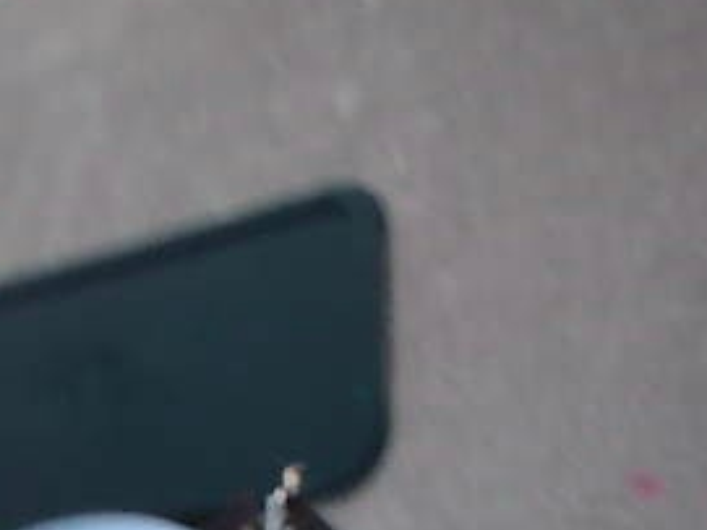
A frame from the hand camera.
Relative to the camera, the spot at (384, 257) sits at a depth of 0.49 m.
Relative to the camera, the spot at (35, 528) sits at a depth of 0.45 m.
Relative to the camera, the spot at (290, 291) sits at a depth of 0.49 m.
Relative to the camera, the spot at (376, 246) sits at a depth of 0.49 m.
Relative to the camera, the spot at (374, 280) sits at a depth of 0.48 m.
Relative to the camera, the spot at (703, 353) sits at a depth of 0.41 m.
